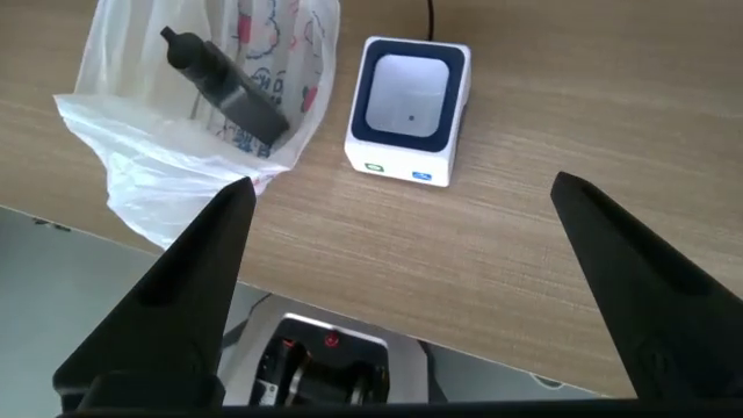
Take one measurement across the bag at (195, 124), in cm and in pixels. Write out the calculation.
True size ≈ 22.5 cm
Opposite edges: (66, 124), (318, 124)
Size in the image = 318 − 66 = 252 px
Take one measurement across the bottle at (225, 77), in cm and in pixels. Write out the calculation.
True size ≈ 3.7 cm
Opposite edges: (207, 99), (236, 66)
Size in the image = √((236 − 207)² + (99 − 66)²) = 44 px
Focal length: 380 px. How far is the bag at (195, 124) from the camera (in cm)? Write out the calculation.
Distance from the camera = focal length × true size ÷ size in the image = 380 × 22.5 ÷ 252 = 33.9 cm
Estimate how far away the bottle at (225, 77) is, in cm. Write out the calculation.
Distance from the camera = focal length × true size ÷ size in the image = 380 × 3.7 ÷ 44 = 32.0 cm
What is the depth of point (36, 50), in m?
0.500
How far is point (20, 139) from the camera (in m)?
0.478
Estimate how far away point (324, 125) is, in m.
0.402
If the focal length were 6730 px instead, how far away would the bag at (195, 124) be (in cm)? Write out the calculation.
Distance from the camera = focal length × true size ÷ size in the image = 6730 × 22.5 ÷ 252 = 600.9 cm
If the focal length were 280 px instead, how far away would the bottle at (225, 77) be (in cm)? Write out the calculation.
Distance from the camera = focal length × true size ÷ size in the image = 280 × 3.7 ÷ 44 = 23.5 cm
